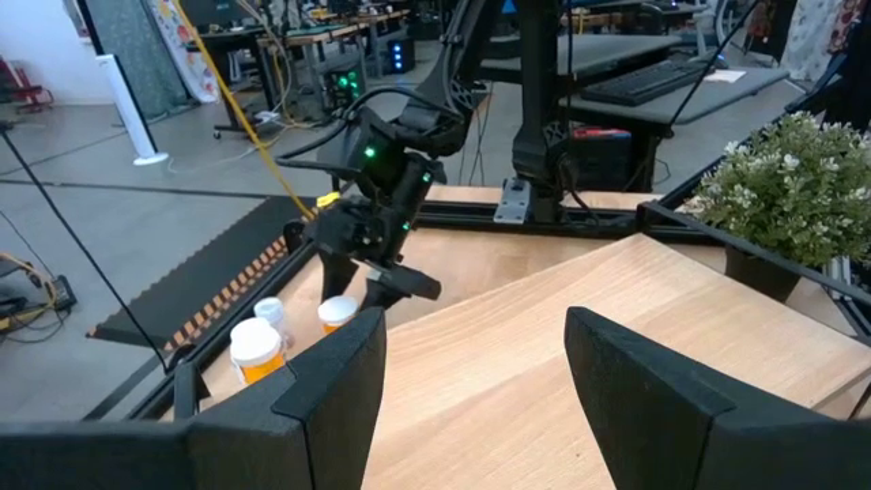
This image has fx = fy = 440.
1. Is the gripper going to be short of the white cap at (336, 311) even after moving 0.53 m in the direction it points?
no
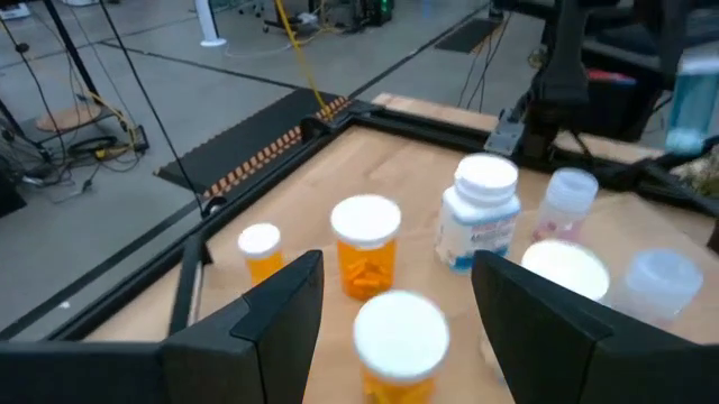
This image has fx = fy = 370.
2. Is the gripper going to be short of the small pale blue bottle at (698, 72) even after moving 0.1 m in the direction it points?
yes
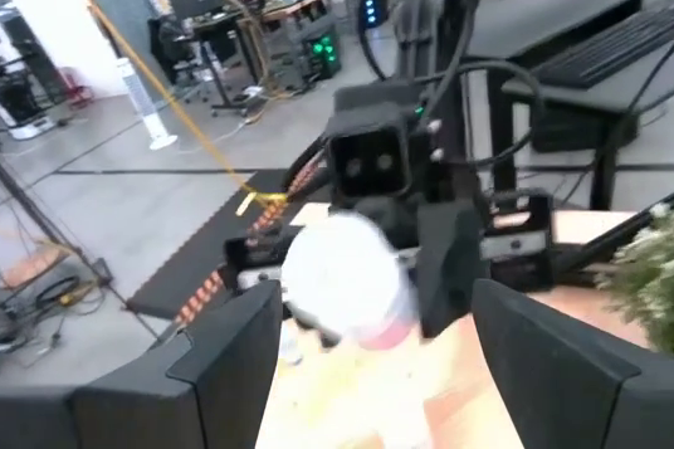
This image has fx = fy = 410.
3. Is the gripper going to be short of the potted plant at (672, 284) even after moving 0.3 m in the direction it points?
no
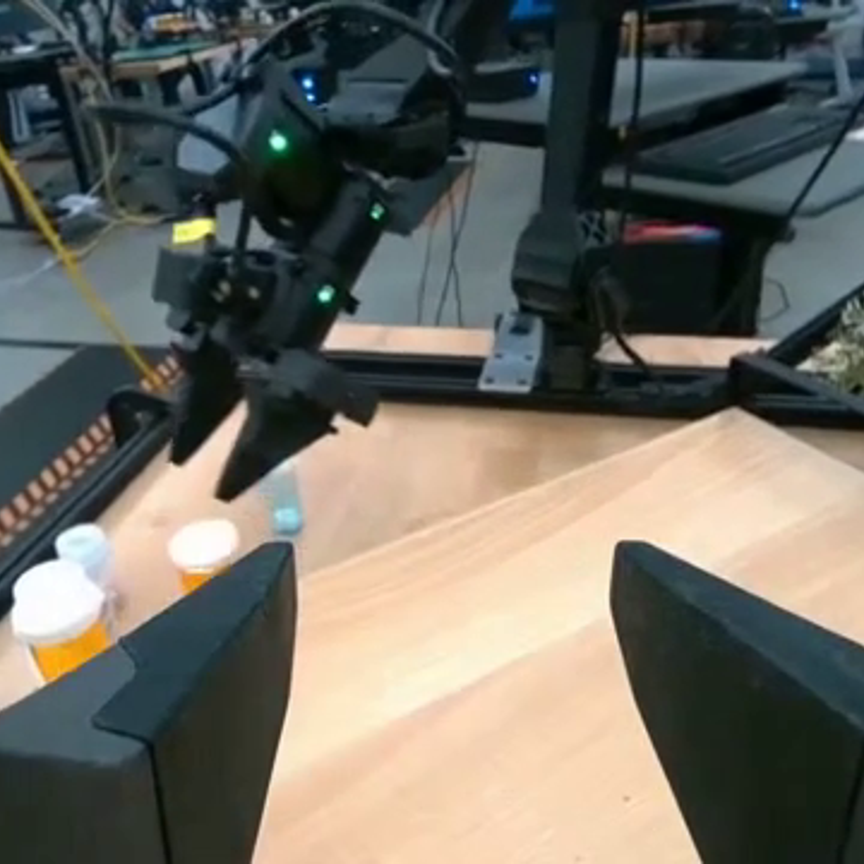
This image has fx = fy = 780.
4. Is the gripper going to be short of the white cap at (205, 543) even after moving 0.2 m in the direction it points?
yes
